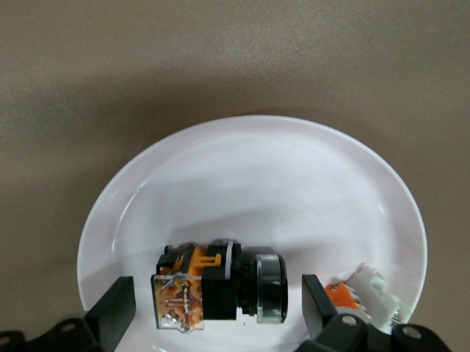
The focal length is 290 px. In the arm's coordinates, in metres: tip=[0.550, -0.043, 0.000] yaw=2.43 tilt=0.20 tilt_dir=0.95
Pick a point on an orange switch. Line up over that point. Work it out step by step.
Orange switch: at (220, 287)
Going straight down, the gripper lands at: (217, 280)
Offset right in the image ≈ 0.002 m
Offset up in the image ≈ 0.014 m, after correcting for the viewing angle (in raw pixels, the point is below the landing spot)
Image right, in the arm's axes = (cos(yaw), sin(yaw)) = (cos(2.43), sin(2.43)) = (-0.757, 0.653)
Image up, in the arm's axes = (-sin(yaw), cos(yaw)) = (-0.653, -0.757)
Move = offset right × image right + offset up × image up = 0.002 × (-0.757, 0.653) + 0.014 × (-0.653, -0.757) = (-0.011, -0.009) m
New position = tip + move = (0.550, -0.043) + (-0.011, -0.009) = (0.539, -0.052) m
Distance to move = √((-0.011)² + (-0.009)²) = 0.014 m
Lined up before moving (within 0.02 m)? 0.014 < 0.02, so yes
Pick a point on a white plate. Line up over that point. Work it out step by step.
White plate: at (250, 183)
Going straight down, the gripper lands at: (217, 280)
Offset right in the image ≈ 0.019 m
Offset up in the image ≈ 0.057 m
Image right, in the arm's axes = (cos(yaw), sin(yaw)) = (cos(2.43), sin(2.43)) = (-0.757, 0.653)
Image up, in the arm's axes = (-sin(yaw), cos(yaw)) = (-0.653, -0.757)
Move = offset right × image right + offset up × image up = 0.019 × (-0.757, 0.653) + 0.057 × (-0.653, -0.757) = (-0.052, -0.031) m
New position = tip + move = (0.550, -0.043) + (-0.052, -0.031) = (0.498, -0.074) m
Distance to move = √((-0.052)² + (-0.031)²) = 0.061 m
Lined up before moving (within 0.02 m)? 0.061 ≥ 0.02, so no
